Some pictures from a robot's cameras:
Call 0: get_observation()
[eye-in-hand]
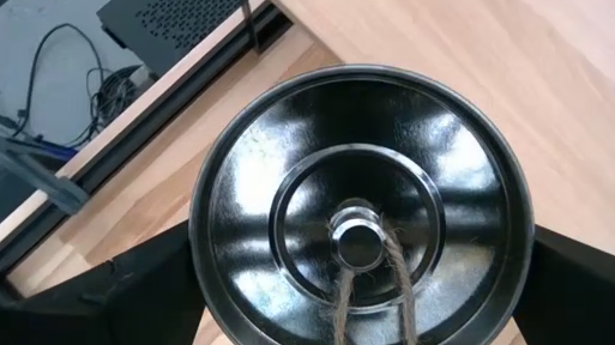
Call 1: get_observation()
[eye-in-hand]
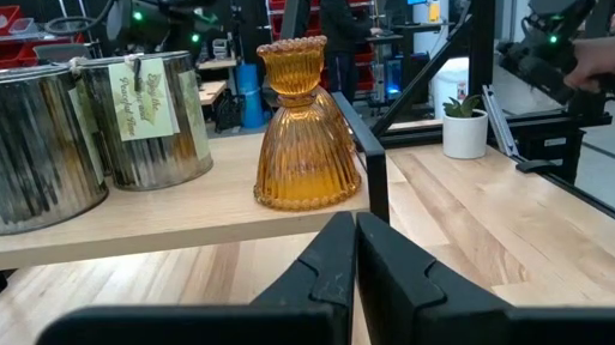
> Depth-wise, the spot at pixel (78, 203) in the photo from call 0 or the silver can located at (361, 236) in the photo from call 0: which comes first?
The silver can located at (361, 236) in the photo from call 0.
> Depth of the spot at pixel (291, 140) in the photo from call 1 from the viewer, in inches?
8.8 inches.
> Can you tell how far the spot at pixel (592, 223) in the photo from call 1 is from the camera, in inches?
17.4 inches.
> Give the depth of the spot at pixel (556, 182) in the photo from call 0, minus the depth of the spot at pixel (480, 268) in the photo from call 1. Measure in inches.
-5.9 inches.
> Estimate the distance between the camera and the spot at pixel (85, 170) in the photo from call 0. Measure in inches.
14.3 inches.
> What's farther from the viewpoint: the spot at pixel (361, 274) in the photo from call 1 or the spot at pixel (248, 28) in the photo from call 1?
The spot at pixel (248, 28) in the photo from call 1.
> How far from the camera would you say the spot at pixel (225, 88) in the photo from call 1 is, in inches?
115.9 inches.
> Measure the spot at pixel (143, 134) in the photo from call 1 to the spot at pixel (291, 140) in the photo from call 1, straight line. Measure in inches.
4.3 inches.
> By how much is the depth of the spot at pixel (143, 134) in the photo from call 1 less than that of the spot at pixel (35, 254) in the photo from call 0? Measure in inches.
4.1 inches.
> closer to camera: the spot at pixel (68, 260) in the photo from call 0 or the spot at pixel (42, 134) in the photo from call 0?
The spot at pixel (68, 260) in the photo from call 0.
